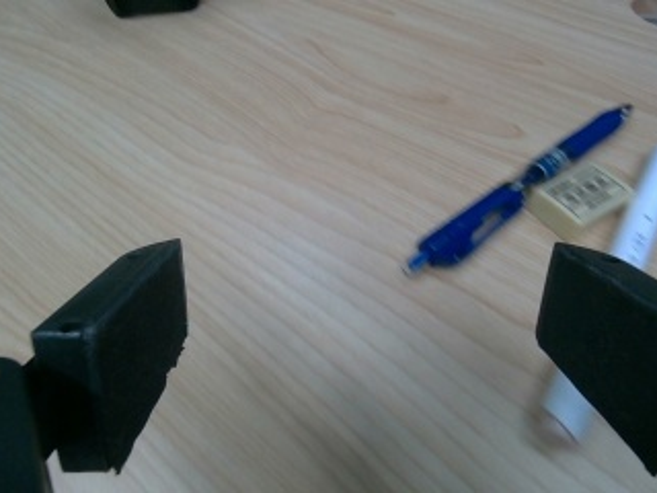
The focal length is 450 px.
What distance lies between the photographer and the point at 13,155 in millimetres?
217

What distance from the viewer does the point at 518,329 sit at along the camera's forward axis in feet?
0.517

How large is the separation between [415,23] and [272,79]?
0.339 ft

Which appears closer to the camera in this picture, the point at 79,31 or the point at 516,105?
the point at 516,105

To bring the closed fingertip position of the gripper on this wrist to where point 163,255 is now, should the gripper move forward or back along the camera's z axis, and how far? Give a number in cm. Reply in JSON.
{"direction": "back", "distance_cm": 3.1}

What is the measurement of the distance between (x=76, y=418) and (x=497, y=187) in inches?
6.65

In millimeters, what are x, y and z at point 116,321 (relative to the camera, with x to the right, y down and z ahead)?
(-32, 11, 65)

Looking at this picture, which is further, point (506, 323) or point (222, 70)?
point (222, 70)

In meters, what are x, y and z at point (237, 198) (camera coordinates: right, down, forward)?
(-0.040, -0.021, 0.197)

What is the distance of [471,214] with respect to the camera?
177mm

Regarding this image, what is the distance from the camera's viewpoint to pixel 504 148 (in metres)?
0.212

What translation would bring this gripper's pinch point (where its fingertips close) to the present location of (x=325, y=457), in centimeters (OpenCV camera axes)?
(-0.7, 5.7, 2.2)

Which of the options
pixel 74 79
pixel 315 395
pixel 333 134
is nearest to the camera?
pixel 315 395

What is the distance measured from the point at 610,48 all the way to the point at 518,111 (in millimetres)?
87

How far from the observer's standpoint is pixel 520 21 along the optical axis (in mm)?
280

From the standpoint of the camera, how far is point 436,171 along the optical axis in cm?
20.4

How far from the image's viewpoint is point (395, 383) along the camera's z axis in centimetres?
14.7

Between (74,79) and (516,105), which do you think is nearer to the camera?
(516,105)

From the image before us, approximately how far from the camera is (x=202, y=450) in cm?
13.6

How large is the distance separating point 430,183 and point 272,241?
75mm

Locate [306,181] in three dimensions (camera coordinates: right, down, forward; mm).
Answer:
(-10, -29, 201)

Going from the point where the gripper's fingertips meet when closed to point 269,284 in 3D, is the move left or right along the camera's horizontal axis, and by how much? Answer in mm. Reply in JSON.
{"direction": "left", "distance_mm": 28}

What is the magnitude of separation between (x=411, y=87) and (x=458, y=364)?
15.5 cm

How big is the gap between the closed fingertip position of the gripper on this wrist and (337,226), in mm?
75

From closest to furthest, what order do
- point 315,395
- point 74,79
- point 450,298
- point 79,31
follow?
point 315,395, point 450,298, point 74,79, point 79,31

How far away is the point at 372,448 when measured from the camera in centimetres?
13.5

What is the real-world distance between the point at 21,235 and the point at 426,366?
0.174m
